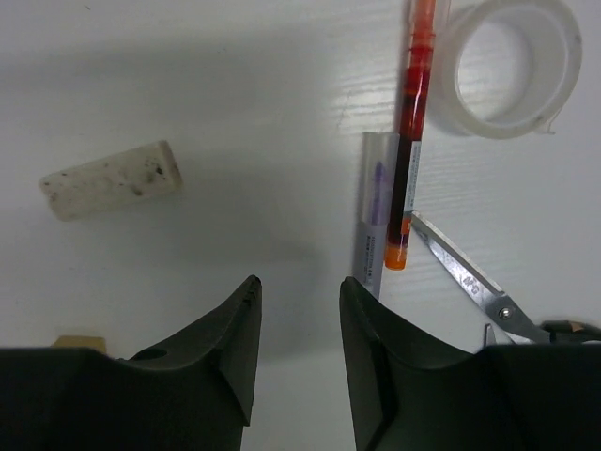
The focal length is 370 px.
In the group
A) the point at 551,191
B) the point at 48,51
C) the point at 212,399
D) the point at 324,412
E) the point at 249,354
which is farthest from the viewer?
the point at 324,412

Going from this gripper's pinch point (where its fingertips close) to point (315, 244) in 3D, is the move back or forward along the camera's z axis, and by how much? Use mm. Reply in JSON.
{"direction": "forward", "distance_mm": 23}

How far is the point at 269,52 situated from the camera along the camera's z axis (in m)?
0.145

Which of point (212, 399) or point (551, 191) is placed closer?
point (212, 399)

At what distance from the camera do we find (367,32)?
0.144m

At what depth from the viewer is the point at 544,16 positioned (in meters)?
0.128

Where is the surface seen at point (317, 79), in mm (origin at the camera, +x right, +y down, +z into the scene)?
(5, -60, 149)

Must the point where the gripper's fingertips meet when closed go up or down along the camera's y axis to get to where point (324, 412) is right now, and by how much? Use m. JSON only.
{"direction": "down", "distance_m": 0.079}

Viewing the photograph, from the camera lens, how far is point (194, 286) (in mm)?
177

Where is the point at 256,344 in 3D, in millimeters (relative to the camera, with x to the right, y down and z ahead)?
(-16, 39, 124)

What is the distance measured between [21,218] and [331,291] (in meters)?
0.146

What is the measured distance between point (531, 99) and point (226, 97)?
0.123m

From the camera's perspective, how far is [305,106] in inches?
5.98

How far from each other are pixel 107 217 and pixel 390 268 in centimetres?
13.2

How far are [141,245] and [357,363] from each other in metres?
0.118

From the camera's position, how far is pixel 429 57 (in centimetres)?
14.1

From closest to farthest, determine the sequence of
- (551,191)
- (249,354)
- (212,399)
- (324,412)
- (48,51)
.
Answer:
(212,399) < (249,354) < (48,51) < (551,191) < (324,412)

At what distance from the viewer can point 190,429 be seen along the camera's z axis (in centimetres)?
6.1

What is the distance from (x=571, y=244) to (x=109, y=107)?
216 millimetres

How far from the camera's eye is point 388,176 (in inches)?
6.32

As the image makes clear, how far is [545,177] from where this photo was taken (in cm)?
16.3

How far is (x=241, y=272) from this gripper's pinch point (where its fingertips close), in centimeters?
3.9

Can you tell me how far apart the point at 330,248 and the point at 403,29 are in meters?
0.096

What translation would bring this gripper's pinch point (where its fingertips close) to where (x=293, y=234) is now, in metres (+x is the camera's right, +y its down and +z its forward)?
(-0.003, -0.020, 0.021)

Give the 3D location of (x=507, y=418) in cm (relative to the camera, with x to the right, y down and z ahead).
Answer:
(1.8, 1.7, 3.3)

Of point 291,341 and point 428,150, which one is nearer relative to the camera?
point 428,150

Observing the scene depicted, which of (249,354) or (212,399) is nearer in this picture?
(212,399)
